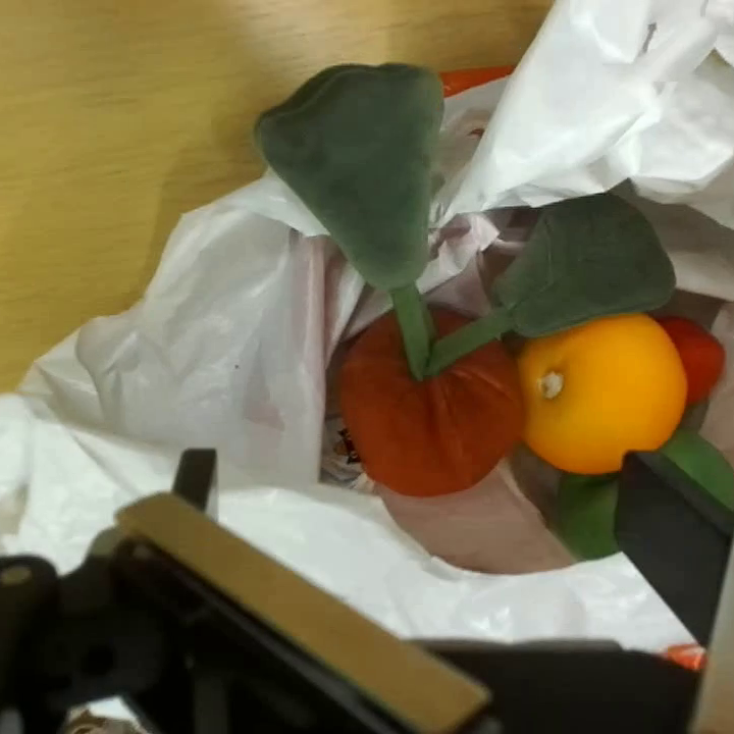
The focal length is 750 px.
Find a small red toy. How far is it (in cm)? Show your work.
Pixel: (695, 358)
Edges: (683, 318), (712, 391)
Span in pixels = √((712 - 683)² + (391 - 318)²) = 79 px
Actual span ≈ 3.7 cm
Distance = focal length · actual span / span in pixels = 750 · 3.7 / 79 = 35.1 cm
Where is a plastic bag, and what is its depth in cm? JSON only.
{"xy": [224, 358], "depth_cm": 35.6}
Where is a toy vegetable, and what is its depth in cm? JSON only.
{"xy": [430, 408], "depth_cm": 31.1}
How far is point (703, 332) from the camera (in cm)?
35.4
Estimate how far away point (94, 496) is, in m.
0.250
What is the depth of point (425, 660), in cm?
8.0
